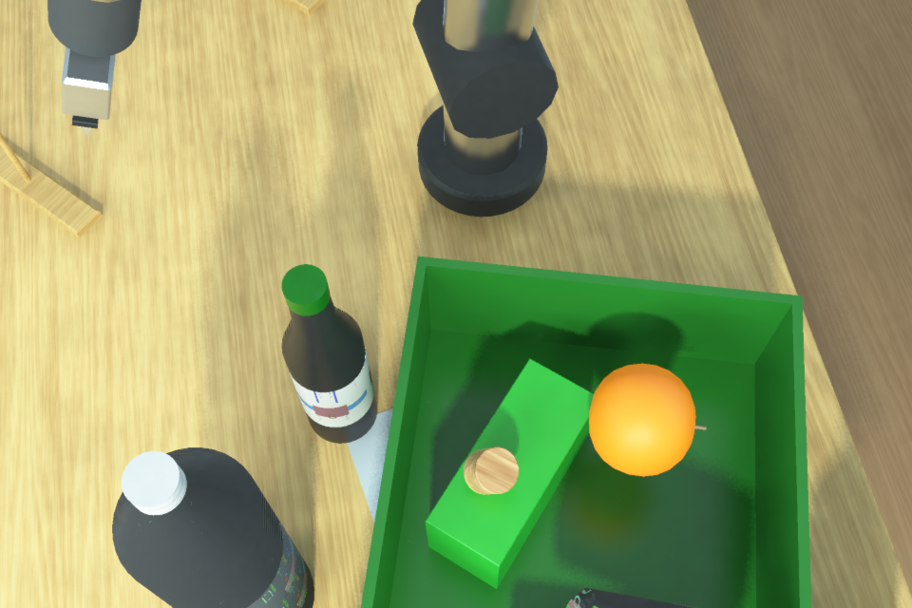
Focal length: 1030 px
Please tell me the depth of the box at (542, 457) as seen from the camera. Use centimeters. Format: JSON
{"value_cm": 77.5}
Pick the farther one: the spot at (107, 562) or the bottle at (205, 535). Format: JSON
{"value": "spot at (107, 562)"}
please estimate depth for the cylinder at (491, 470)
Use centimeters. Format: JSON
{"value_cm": 73.6}
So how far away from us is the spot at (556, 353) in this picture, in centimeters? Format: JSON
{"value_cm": 90.2}
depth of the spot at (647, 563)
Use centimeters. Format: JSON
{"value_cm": 81.8}
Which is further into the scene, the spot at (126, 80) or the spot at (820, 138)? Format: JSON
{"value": "spot at (820, 138)"}
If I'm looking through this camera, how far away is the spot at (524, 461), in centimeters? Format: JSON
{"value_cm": 77.4}
